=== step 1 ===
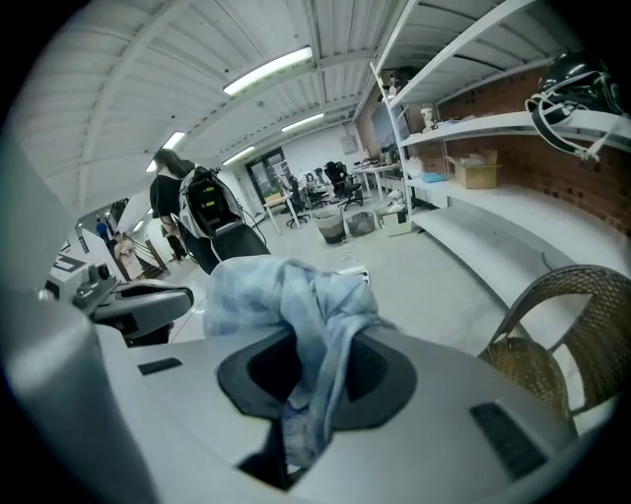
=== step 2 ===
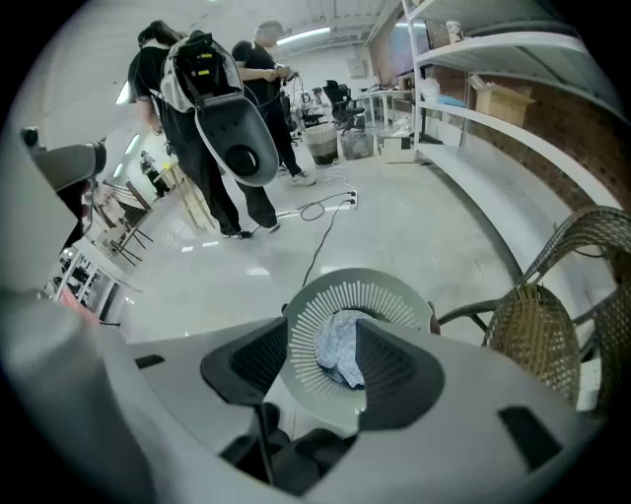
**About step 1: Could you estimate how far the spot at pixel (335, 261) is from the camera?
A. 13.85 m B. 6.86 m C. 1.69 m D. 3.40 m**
C. 1.69 m

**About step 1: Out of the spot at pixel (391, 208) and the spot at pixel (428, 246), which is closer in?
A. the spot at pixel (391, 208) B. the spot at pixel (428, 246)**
B. the spot at pixel (428, 246)

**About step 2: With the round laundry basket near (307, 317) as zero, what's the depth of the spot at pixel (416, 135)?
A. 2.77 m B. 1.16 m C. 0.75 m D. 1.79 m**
C. 0.75 m

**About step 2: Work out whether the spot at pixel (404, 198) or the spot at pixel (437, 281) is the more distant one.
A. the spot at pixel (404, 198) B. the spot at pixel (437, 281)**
A. the spot at pixel (404, 198)

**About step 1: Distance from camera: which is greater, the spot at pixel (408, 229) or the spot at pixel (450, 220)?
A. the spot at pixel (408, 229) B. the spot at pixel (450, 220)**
A. the spot at pixel (408, 229)

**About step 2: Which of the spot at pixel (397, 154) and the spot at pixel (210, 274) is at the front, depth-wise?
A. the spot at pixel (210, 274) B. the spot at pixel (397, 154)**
A. the spot at pixel (210, 274)

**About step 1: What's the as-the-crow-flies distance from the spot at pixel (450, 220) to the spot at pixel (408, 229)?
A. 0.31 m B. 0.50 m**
B. 0.50 m

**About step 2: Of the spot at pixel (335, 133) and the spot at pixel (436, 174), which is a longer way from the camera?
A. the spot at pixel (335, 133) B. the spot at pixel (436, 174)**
A. the spot at pixel (335, 133)

